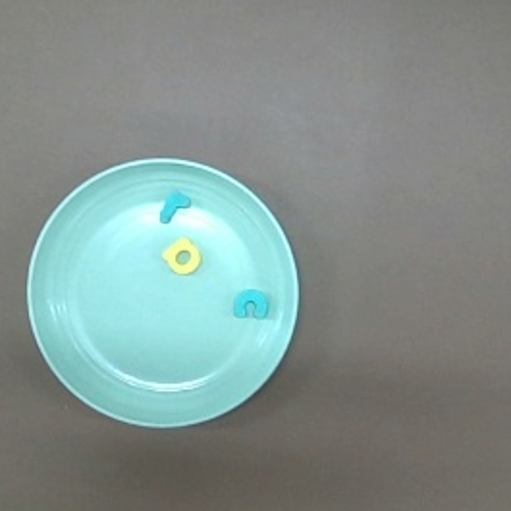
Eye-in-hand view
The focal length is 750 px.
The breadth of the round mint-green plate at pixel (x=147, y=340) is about 20 cm.
